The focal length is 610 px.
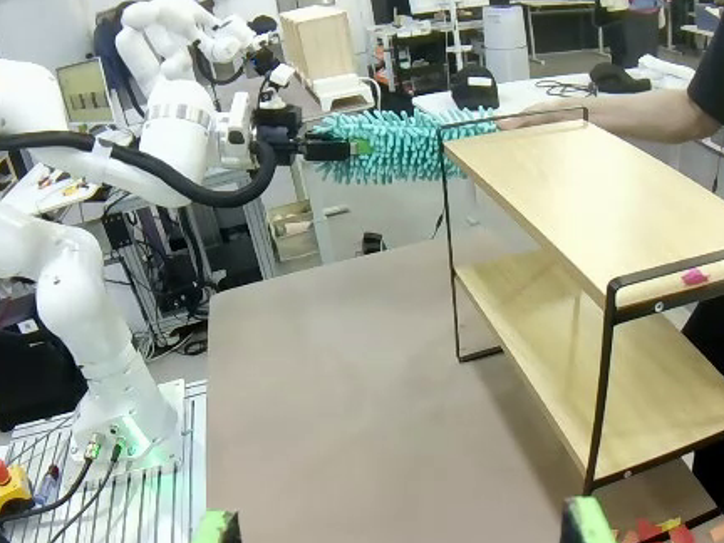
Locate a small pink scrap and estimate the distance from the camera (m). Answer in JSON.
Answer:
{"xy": [694, 275], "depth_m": 0.390}

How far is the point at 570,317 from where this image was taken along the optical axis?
65.9 centimetres

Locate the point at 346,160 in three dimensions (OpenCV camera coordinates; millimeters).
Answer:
(-22, -160, 867)

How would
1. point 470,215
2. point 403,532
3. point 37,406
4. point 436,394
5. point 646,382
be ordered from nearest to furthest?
point 646,382, point 403,532, point 436,394, point 470,215, point 37,406

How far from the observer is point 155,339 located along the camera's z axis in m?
2.638

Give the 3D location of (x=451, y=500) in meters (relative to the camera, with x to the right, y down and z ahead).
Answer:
(0.106, 0.266, 0.676)

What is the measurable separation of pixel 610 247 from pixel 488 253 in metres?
0.666

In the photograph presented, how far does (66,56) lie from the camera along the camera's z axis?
4.514 m

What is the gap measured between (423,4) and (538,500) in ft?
14.109

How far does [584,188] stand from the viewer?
0.531 metres

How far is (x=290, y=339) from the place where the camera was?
104.0cm

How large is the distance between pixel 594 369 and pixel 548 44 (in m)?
5.289

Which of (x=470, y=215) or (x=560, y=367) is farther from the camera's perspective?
(x=470, y=215)

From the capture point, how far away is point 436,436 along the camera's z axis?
0.769 m

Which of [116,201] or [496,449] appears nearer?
[496,449]

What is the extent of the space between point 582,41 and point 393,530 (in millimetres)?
5515

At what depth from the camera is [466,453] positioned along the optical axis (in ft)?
2.402

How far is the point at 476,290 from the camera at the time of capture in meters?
0.783
